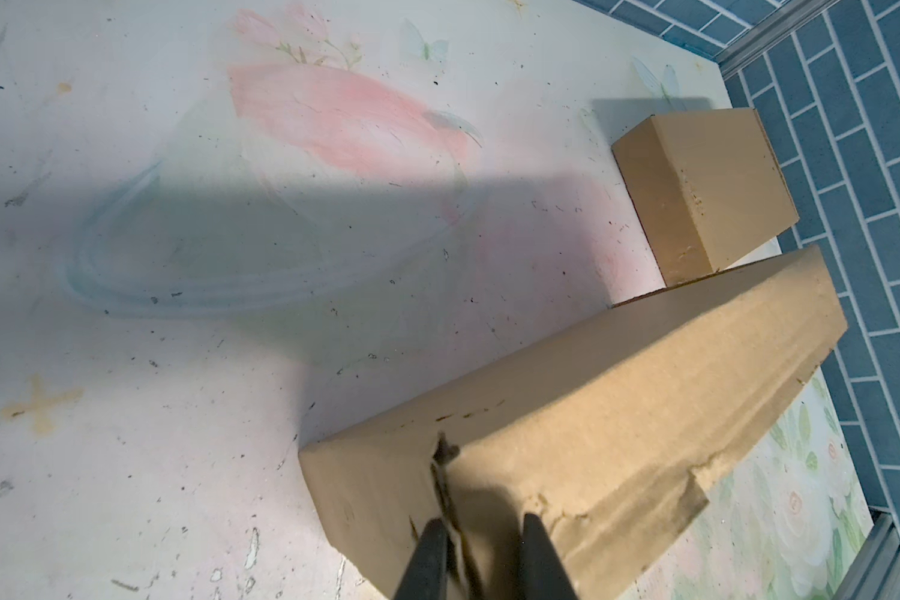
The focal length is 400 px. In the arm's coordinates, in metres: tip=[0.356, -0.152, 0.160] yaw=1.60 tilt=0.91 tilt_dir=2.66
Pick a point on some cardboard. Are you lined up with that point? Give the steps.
Cardboard: at (597, 428)
Going straight down, the gripper lands at: (475, 535)
Gap right in the picture ≈ 0.036 m
Gap up in the picture ≈ 0.022 m
Picture right, in the arm's axes = (cos(yaw), sin(yaw)) = (cos(1.60), sin(1.60)) = (-0.029, 1.000)
Picture up, in the arm's axes = (-sin(yaw), cos(yaw)) = (-1.000, -0.029)
Move = gap right × picture right + gap up × picture up = 0.036 × (-0.029, 1.000) + 0.022 × (-1.000, -0.029) = (-0.023, 0.035) m
Target = tip + move = (0.356, -0.152) + (-0.023, 0.035) = (0.333, -0.117) m
Length of the move = √((-0.023)² + 0.035²) = 0.042 m
Lined up (within 0.02 m)? 0.042 ≥ 0.02, so no
